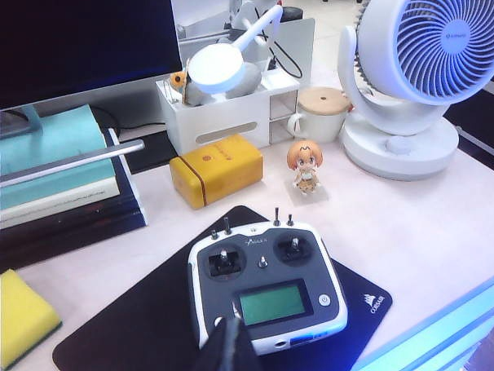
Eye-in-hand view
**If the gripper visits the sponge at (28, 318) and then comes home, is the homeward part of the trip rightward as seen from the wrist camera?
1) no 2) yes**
2

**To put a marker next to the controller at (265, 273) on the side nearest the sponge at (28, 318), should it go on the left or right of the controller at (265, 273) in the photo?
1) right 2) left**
2

